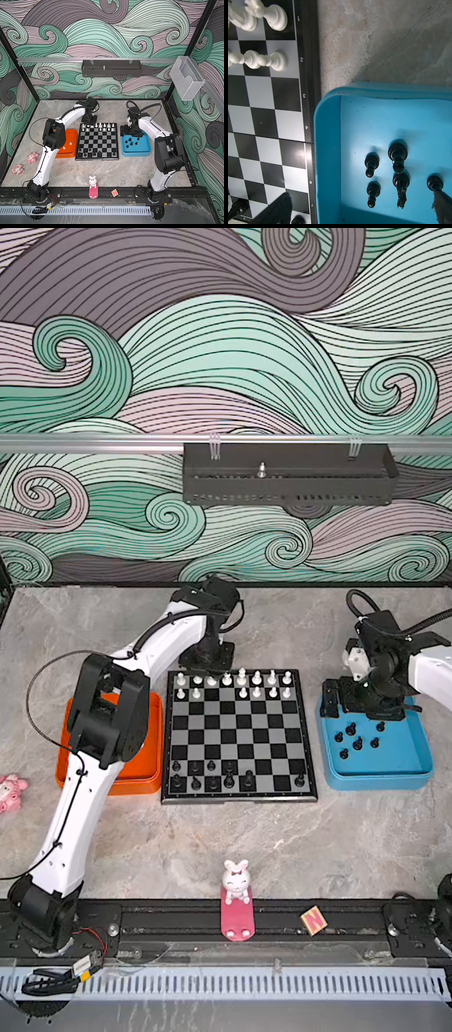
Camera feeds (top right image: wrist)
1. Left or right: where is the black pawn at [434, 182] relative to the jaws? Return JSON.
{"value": "right"}
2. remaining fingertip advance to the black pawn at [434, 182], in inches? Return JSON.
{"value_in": 1.6}
